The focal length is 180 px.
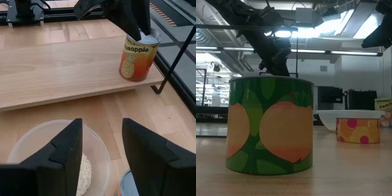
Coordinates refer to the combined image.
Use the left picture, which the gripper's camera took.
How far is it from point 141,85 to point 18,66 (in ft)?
0.941

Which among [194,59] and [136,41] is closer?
[136,41]

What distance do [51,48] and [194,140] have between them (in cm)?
39.5

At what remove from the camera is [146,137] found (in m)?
0.081

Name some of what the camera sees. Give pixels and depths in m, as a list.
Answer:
- pineapple-label can (138,54): 0.358 m

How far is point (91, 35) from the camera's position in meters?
0.604

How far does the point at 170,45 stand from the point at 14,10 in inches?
81.14

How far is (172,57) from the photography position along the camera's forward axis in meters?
2.094

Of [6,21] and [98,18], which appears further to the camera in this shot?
[98,18]

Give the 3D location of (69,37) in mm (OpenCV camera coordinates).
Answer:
(-94, -203, 589)

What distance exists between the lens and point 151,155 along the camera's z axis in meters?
0.074

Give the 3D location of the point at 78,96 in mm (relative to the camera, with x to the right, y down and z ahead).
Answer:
(-41, -3, 369)

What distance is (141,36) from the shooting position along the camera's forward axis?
0.350m

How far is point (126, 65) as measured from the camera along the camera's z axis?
1.269 feet

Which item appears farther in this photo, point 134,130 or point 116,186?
point 116,186

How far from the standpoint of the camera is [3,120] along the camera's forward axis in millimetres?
362

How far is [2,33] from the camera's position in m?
0.574

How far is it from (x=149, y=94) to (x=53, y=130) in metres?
0.252
